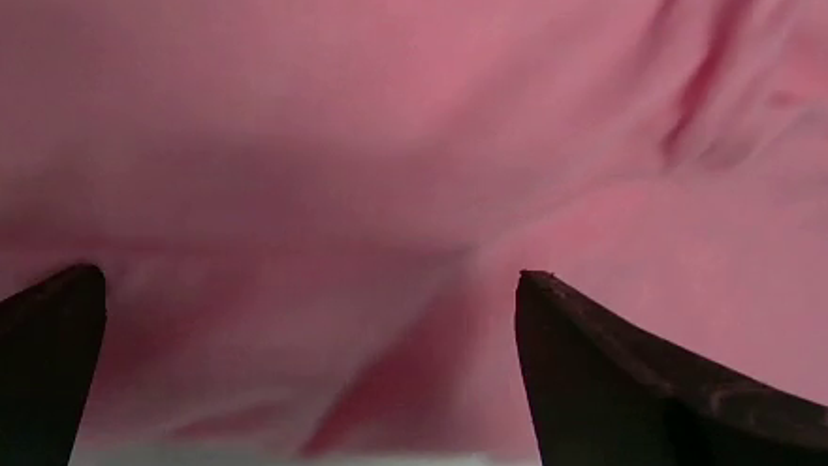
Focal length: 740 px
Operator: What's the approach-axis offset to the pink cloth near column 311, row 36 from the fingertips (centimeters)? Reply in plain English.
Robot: About 4.5 cm, forward only.
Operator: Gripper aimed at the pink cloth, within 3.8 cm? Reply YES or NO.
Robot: YES
